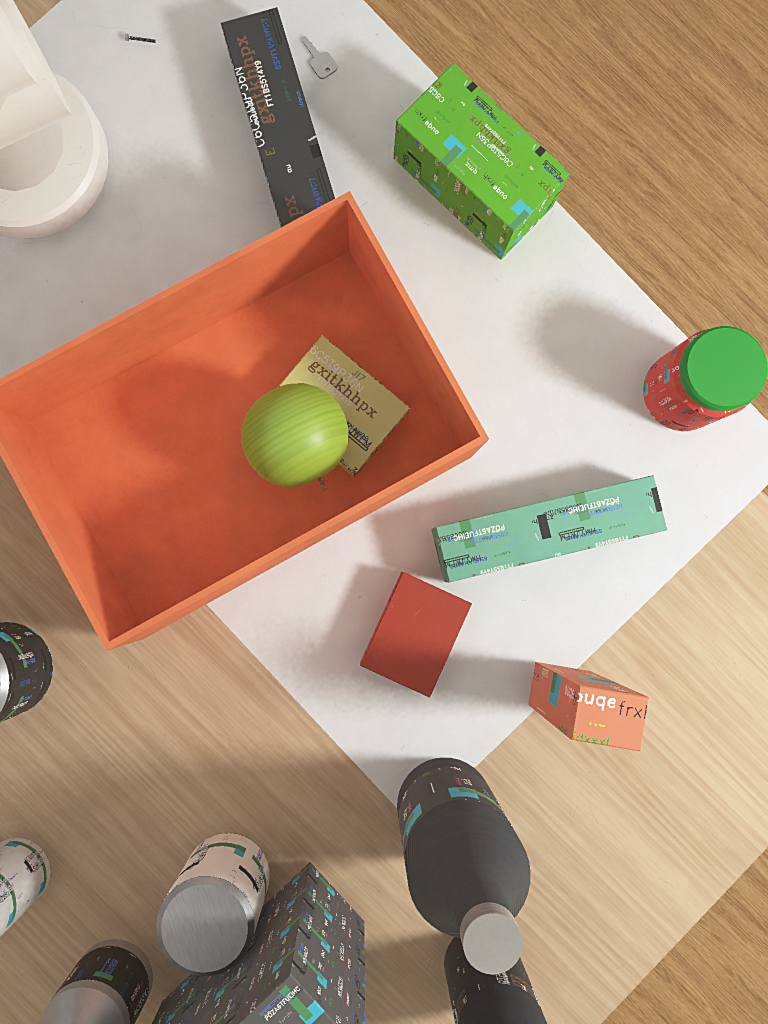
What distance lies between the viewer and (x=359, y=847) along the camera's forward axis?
31.96 inches

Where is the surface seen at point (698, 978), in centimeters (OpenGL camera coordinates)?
(51.5, -76.3, -167.6)

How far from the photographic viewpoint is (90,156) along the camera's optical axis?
802 mm

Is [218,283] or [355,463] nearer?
[218,283]

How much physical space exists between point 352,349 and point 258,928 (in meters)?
0.449

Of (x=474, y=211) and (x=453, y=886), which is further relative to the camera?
(x=474, y=211)

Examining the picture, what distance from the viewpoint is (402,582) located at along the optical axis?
79.2cm

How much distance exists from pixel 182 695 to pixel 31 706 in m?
0.115

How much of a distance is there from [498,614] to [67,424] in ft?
1.241

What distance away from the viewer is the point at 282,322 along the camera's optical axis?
830 mm

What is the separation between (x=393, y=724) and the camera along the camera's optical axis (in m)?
0.817

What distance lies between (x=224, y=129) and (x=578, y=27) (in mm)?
1154

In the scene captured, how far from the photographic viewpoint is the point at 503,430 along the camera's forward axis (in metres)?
0.832

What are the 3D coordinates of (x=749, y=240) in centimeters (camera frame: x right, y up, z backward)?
(62.3, 46.3, -174.7)

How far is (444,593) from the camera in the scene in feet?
2.599

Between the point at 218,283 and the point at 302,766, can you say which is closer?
the point at 218,283

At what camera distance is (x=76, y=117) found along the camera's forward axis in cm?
80.4
